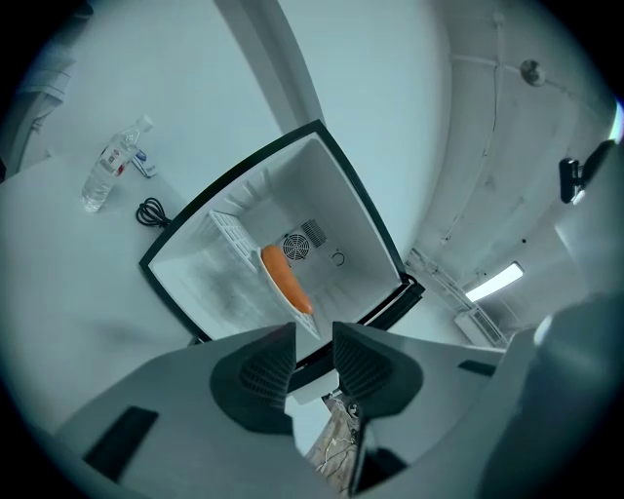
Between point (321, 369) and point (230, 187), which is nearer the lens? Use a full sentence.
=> Comparing point (230, 187) with point (321, 369), the nearer to the camera is point (230, 187).
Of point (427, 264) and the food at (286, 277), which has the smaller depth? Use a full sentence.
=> Comparing point (427, 264) with the food at (286, 277), the nearer to the camera is the food at (286, 277).
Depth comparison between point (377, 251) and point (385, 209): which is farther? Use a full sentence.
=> As for point (377, 251) and point (385, 209), the farther away is point (385, 209).
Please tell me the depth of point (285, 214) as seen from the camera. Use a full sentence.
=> The camera sees point (285, 214) at a depth of 44.2cm.
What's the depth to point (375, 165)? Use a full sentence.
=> Judging by eye, point (375, 165) is 84.2cm from the camera.
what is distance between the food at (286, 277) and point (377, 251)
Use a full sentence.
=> Point (377, 251) lies at a distance from the food at (286, 277) of about 21.1cm.
